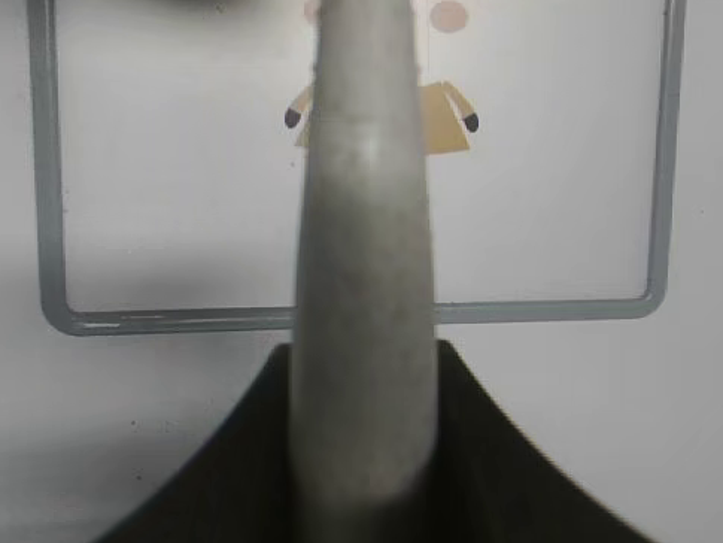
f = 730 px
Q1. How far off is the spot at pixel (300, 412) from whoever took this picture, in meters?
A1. Approx. 0.087 meters.

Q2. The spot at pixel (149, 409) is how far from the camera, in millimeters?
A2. Approx. 262 millimeters.

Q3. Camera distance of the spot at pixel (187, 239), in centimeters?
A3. Approx. 24.9 centimeters.

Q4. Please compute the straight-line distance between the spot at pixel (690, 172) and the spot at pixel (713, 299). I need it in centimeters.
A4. Approx. 5.1 centimeters.

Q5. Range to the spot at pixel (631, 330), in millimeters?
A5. Approx. 282 millimeters.

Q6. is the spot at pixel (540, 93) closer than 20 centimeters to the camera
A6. No.

